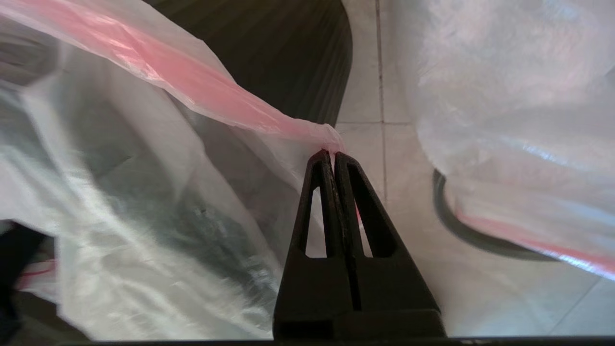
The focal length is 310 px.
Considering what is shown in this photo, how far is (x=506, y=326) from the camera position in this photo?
0.608 metres

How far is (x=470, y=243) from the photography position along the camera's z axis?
45.1 cm

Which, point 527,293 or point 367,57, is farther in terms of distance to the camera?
point 527,293

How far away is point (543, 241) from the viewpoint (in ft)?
0.767

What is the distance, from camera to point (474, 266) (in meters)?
0.486

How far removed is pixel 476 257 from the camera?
468mm

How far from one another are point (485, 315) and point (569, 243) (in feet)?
1.534

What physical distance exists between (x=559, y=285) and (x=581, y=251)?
0.352 metres

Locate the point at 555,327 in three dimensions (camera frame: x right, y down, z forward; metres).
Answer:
(0.446, 0.277, 0.559)

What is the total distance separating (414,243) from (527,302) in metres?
0.255

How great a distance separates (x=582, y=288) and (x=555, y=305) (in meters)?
0.068

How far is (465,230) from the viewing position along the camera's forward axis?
1.441 ft

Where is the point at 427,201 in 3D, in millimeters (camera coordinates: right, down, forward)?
(150, 34, 396)

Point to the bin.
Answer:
[269, 57]

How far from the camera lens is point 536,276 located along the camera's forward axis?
477 mm

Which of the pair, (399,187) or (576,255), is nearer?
(576,255)

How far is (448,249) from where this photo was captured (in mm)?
465
